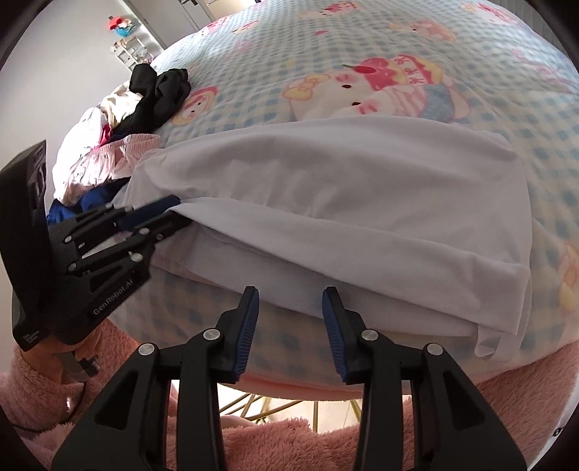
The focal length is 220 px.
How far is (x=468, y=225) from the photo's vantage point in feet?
0.334

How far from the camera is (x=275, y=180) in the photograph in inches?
5.99

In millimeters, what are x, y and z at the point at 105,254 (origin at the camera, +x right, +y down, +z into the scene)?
(-116, 11, 105)

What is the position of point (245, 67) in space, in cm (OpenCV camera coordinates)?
(-8.6, -34.4, 35.4)

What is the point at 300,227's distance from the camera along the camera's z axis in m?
0.129

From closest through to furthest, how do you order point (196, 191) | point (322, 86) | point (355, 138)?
point (355, 138), point (196, 191), point (322, 86)

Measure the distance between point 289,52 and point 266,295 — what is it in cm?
43.5

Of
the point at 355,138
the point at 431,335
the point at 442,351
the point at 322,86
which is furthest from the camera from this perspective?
the point at 322,86

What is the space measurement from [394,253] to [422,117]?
0.149 m

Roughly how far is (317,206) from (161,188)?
0.156 meters

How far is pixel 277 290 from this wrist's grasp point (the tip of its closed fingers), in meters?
0.011

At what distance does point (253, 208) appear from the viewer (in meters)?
0.144

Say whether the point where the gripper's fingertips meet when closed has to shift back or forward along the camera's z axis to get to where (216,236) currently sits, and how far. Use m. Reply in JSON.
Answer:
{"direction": "forward", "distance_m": 0.028}

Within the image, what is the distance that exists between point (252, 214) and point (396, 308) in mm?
104

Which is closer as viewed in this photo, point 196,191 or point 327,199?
point 327,199

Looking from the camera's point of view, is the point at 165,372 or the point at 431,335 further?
the point at 431,335

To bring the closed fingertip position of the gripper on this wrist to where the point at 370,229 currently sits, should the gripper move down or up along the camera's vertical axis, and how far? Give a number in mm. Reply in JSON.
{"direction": "up", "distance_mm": 40}

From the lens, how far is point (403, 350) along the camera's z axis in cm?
6.8

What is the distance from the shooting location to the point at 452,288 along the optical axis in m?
0.093

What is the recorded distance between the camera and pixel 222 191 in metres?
0.169

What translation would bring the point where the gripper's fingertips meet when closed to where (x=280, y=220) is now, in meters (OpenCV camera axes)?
(-0.005, -0.046, 0.004)

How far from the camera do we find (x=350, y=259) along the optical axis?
114 millimetres

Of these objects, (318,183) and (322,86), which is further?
(322,86)

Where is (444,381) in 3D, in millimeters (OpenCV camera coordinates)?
(50, 46, 46)

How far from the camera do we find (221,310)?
169 mm

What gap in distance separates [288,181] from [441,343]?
146 millimetres

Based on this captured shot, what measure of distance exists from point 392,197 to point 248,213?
91 mm
